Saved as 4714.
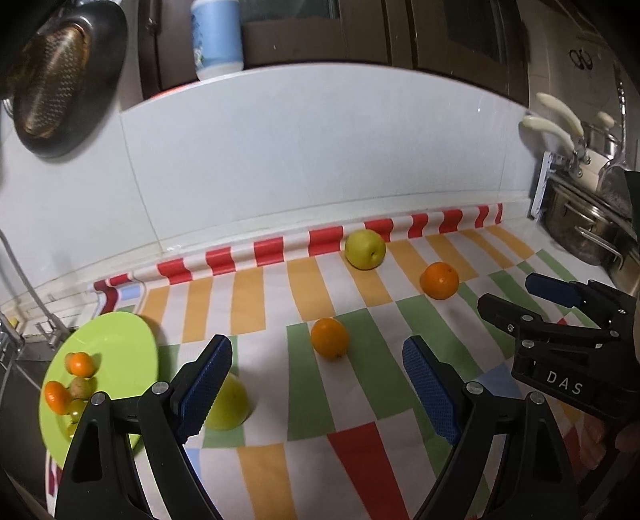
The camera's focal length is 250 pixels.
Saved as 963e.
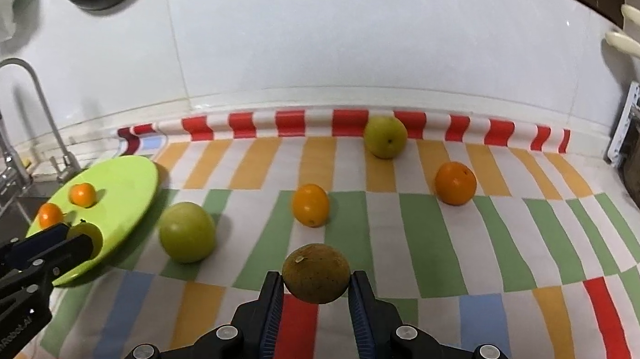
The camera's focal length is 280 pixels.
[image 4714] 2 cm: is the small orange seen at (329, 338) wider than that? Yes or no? Yes.
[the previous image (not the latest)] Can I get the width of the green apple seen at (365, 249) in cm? 5.0 cm.
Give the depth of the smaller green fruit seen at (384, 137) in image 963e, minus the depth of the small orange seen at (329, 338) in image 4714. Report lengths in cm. 9.4 cm.
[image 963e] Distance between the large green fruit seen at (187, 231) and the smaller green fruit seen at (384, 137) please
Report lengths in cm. 21.6 cm.
